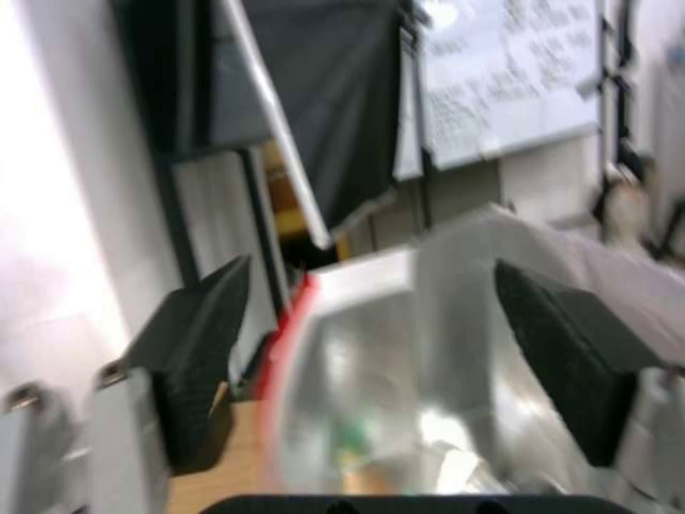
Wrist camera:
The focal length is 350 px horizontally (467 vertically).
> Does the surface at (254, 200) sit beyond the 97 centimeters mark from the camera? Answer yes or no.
Yes.
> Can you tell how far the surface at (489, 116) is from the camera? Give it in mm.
~2149 millimeters.
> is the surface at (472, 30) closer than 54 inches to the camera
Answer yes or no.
No.
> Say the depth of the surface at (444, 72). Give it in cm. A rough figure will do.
~210 centimeters.
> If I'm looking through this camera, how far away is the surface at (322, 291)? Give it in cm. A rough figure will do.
~32 centimeters.
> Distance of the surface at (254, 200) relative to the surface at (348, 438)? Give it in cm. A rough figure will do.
~104 centimeters.
